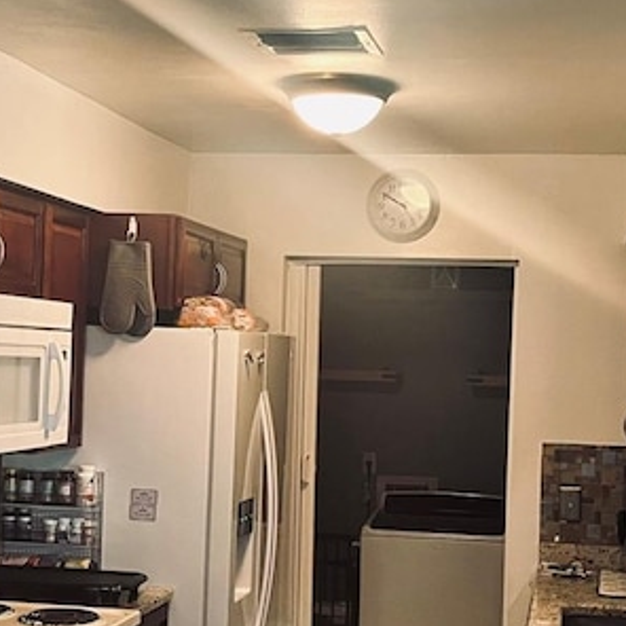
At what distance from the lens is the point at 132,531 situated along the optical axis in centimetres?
424

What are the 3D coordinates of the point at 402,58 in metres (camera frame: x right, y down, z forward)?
(0.23, -0.64, 3.40)

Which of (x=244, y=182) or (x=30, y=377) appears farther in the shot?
(x=244, y=182)

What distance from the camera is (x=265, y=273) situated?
205 inches

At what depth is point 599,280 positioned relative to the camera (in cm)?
492

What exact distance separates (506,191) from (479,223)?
0.51ft

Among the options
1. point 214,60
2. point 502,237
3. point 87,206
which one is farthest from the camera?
point 502,237

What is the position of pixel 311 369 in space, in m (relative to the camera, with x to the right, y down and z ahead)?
(0.00, 0.22, 5.24)

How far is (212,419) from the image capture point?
421 centimetres

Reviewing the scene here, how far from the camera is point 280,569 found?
16.5 feet

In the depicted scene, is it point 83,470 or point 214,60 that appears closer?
point 214,60

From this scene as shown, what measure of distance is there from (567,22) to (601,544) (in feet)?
8.24

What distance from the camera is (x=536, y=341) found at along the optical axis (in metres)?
4.97

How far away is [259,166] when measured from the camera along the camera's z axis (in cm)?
520

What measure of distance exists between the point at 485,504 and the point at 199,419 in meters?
2.45

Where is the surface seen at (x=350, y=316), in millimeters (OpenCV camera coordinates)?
(195, 18, 7052)

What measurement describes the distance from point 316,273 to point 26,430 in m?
1.84

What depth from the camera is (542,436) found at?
496 centimetres

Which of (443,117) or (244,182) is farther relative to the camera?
(244,182)

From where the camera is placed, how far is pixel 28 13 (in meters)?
3.08

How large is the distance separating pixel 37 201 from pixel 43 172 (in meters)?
0.10

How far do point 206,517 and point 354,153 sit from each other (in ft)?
5.37

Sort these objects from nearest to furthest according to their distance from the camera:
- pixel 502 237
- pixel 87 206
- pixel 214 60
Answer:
pixel 214 60, pixel 87 206, pixel 502 237
